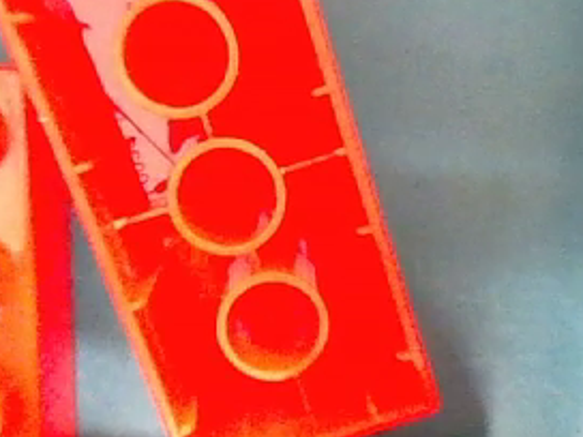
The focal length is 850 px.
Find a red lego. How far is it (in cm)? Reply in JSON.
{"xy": [157, 11], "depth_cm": 8.2}
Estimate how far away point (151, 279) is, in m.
0.095
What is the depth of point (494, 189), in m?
0.117
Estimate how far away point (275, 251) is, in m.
0.096
